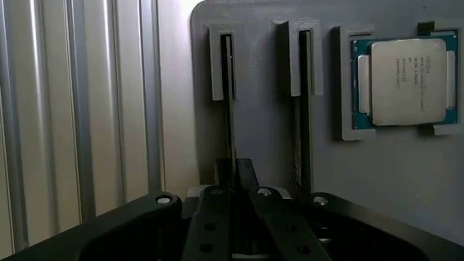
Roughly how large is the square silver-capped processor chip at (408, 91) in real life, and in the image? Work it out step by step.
Real size ≈ 4.2 cm
Endpoints: (408, 39), (409, 124)
Size in the image = √((409 − 408)² + (124 − 39)²) = 85 px
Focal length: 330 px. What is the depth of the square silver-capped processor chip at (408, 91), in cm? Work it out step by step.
Distance = focal length × real size / size in the image = 330 × 4.2 / 85 = 16.3 cm
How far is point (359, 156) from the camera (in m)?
0.18
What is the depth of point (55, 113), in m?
0.18
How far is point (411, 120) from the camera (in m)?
0.16
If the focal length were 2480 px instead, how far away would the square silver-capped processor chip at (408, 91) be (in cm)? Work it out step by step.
Distance = focal length × real size / size in the image = 2480 × 4.2 / 85 = 122.5 cm
